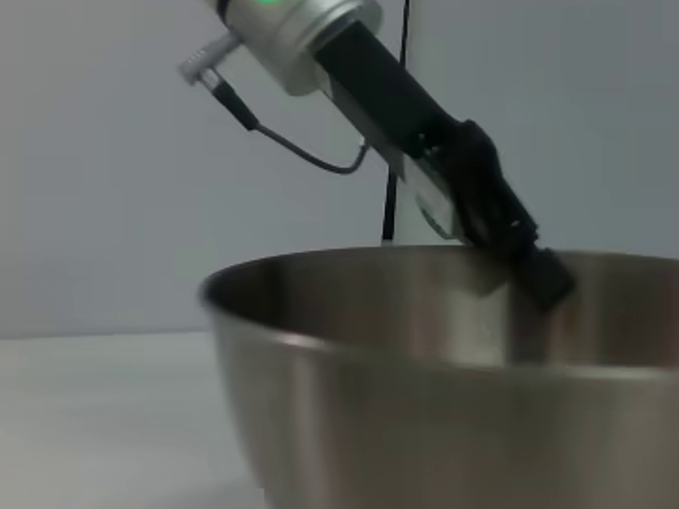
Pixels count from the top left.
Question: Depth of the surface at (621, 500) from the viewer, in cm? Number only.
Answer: 27.9

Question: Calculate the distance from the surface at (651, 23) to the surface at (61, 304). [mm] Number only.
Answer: 470

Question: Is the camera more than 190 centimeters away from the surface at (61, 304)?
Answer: No

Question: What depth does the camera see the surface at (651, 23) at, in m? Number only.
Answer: 0.750

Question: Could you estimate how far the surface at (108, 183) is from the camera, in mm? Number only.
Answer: 865

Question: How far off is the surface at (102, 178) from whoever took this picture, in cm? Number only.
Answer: 86.1

